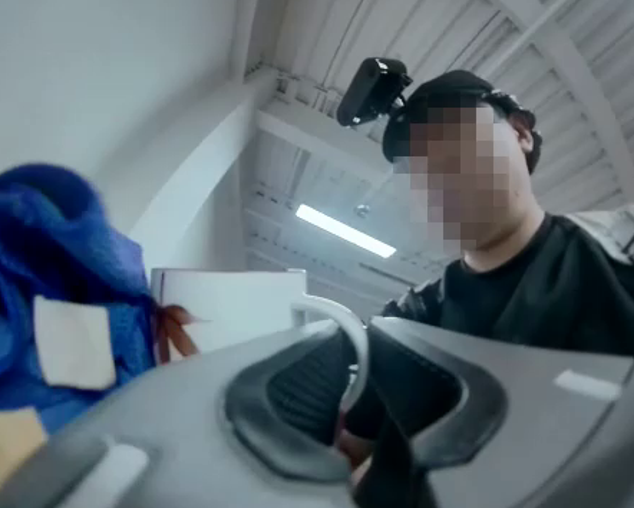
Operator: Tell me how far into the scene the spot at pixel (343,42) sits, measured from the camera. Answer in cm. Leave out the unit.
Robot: 102.6
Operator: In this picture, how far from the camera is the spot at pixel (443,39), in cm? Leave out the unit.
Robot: 78.6
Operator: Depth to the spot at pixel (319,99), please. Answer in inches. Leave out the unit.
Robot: 59.3
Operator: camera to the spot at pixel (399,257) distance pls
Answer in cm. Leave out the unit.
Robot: 346.3
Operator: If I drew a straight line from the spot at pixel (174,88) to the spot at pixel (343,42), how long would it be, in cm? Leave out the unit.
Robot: 111.4
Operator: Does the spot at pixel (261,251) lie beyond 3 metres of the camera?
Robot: Yes.
